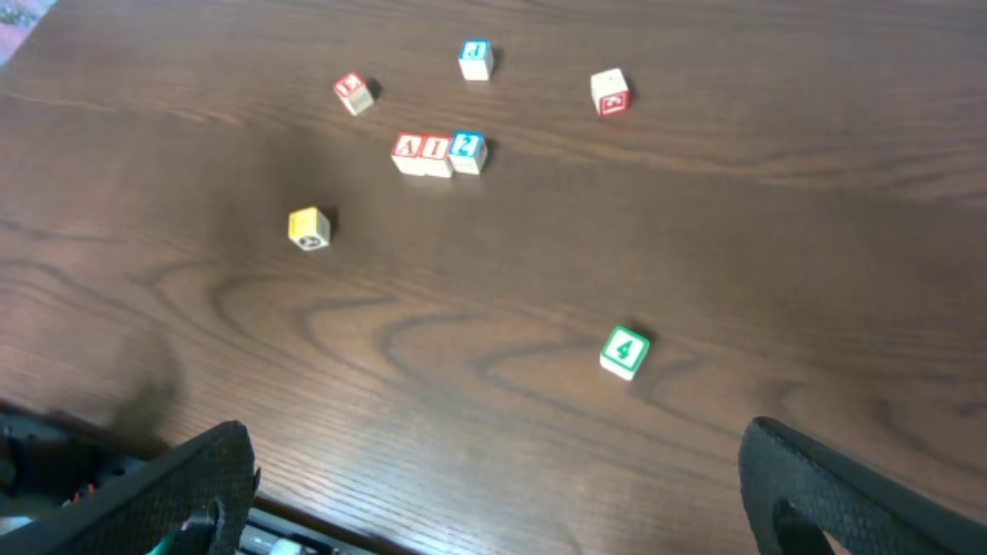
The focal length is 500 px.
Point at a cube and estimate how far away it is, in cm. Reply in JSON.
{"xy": [625, 349], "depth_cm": 39.5}
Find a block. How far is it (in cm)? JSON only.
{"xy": [608, 85], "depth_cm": 50.1}
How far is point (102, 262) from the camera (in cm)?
58.3
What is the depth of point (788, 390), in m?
0.39
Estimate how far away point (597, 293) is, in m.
0.45
